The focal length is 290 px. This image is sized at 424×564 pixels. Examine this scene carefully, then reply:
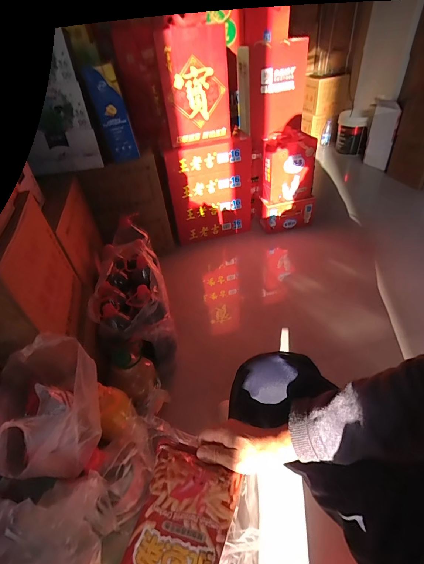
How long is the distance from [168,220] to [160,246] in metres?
0.184

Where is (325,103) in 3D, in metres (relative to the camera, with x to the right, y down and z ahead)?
(0.886, -1.403, 2.297)

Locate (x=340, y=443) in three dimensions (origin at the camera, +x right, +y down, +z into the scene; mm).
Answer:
(150, 189, 343)

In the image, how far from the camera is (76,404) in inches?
19.75

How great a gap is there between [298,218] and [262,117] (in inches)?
22.04

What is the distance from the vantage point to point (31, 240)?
25.13 inches

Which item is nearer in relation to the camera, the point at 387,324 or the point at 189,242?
the point at 387,324

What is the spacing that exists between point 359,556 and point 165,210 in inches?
51.83

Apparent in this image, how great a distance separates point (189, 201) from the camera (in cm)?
146.1

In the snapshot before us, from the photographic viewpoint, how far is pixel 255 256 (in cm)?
174.1

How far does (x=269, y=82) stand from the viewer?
1.302 m

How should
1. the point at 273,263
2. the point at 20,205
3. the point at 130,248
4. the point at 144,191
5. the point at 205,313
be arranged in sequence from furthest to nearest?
the point at 205,313 → the point at 273,263 → the point at 144,191 → the point at 130,248 → the point at 20,205

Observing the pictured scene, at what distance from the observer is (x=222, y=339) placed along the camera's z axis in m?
1.263

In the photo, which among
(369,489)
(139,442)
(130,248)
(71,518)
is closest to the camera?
(369,489)

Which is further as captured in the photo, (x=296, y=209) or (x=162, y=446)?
(x=296, y=209)

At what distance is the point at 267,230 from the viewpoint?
1.669 metres

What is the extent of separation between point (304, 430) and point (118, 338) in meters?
0.609

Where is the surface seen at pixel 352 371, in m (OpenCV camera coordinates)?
(0.476, 0.303, 0.994)

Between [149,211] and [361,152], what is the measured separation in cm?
196.4

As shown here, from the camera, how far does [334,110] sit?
2324mm

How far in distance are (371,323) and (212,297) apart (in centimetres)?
105.6

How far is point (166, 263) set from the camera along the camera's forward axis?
67.96 inches

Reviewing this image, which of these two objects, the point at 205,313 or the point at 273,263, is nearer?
the point at 273,263
